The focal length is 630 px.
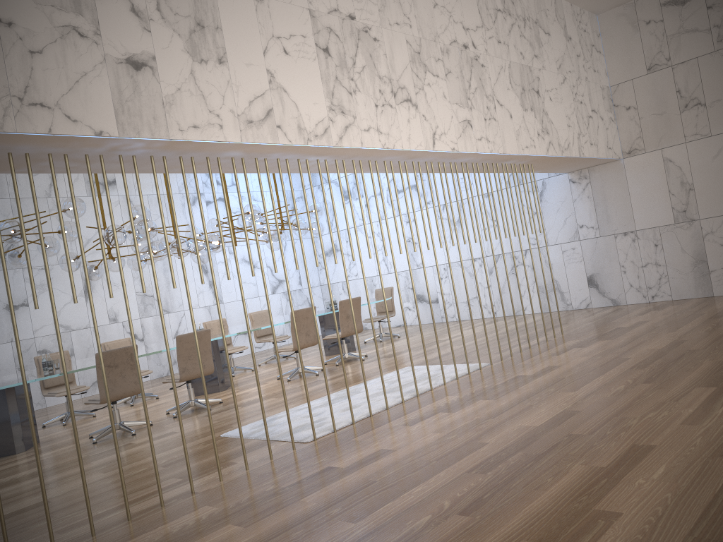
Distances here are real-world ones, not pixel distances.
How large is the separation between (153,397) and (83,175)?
193 inches

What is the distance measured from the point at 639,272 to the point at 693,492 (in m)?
8.38

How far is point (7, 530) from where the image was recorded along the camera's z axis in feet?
14.3

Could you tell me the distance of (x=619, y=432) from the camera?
4.14 metres

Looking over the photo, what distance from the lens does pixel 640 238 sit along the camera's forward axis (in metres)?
10.6

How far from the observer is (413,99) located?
6.55m

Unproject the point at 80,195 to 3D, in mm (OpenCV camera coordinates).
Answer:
(-5368, -1438, 11976)

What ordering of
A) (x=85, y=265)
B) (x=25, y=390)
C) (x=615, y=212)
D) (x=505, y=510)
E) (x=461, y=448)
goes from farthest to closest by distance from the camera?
(x=615, y=212)
(x=461, y=448)
(x=85, y=265)
(x=25, y=390)
(x=505, y=510)

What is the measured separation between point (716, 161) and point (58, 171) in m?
9.34

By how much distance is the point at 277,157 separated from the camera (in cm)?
565

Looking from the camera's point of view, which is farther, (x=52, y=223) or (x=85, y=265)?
(x=52, y=223)

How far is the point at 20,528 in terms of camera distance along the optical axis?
435 centimetres

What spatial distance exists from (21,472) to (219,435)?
197cm

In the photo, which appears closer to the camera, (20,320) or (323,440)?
(323,440)

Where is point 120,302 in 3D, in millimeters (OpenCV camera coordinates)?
(-4720, 615, 12256)

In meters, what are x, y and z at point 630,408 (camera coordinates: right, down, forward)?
(1.99, 1.02, 4.62)

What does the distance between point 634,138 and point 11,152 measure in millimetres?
9548

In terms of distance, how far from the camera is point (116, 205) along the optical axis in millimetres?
12460

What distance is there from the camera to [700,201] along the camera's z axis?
9.96 metres

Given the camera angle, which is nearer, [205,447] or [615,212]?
[205,447]

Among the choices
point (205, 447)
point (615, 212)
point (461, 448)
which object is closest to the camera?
point (461, 448)

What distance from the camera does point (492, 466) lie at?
154 inches

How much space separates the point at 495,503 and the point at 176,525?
77.2 inches
